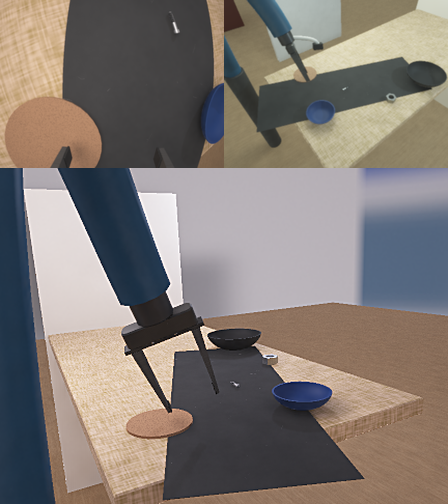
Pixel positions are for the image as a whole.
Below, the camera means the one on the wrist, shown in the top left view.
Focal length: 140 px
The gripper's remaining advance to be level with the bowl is 88 mm.
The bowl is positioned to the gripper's right.
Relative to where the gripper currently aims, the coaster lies 63 mm left and 8 mm up.
